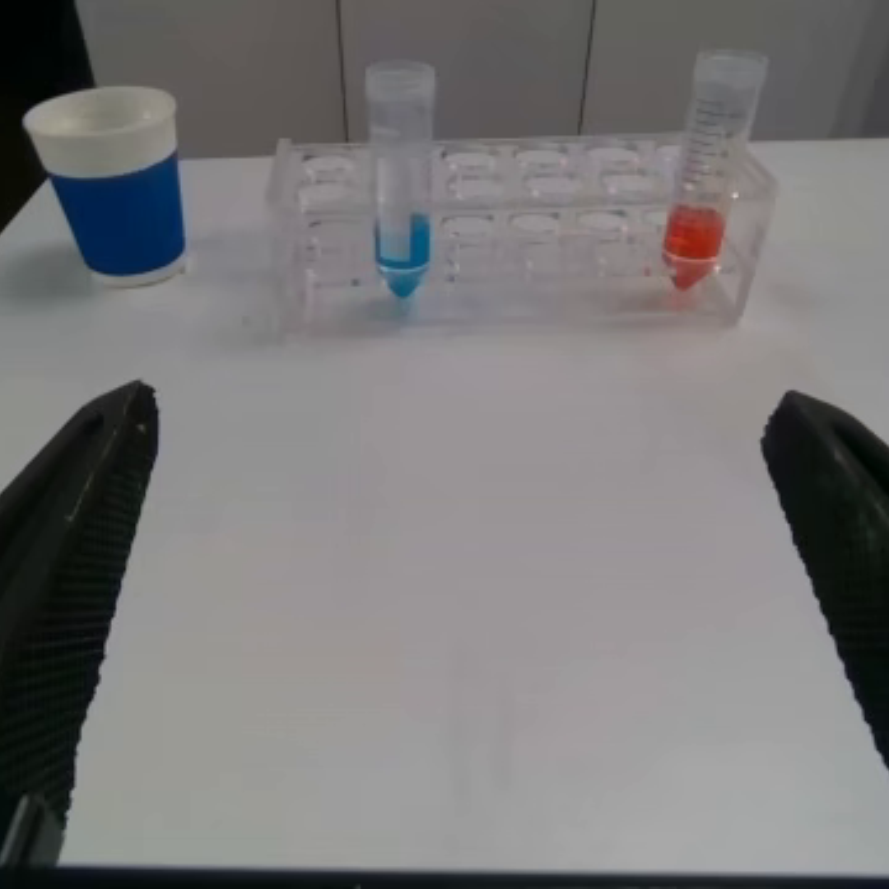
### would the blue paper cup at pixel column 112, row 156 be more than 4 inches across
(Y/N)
N

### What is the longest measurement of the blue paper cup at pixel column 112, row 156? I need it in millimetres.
That's around 108 millimetres.

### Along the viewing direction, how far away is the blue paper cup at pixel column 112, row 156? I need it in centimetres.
The blue paper cup at pixel column 112, row 156 sits about 40 centimetres away.

